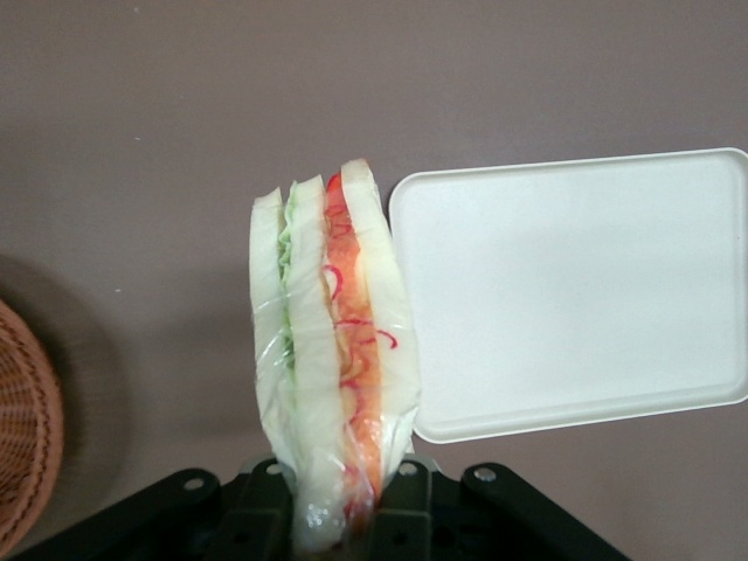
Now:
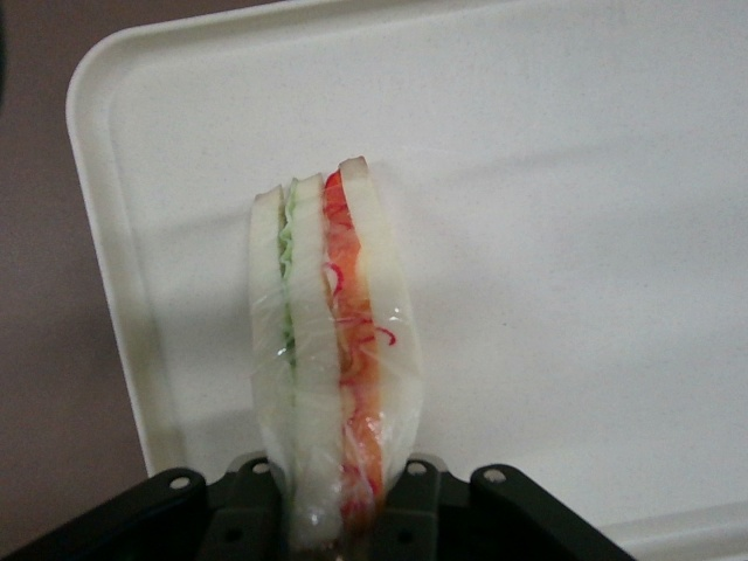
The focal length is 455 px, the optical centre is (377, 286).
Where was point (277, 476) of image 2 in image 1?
on the gripper
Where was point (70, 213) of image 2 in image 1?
hidden
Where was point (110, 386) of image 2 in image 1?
hidden
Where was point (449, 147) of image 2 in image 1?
[541, 228]
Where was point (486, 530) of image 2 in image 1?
on the gripper
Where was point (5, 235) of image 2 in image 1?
hidden
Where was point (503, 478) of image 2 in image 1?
on the gripper
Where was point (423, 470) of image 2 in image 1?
on the gripper
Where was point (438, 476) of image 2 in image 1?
on the gripper
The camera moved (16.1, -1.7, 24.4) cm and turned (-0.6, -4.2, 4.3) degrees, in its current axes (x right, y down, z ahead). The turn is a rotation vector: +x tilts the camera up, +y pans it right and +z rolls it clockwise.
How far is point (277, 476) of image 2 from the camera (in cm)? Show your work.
In image 1: it moves with the camera, so can't triangulate
Estimated depth ≈ 11.2 cm
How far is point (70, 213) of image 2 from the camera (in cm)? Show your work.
In image 1: hidden, so can't triangulate
Estimated depth ≈ 19.5 cm
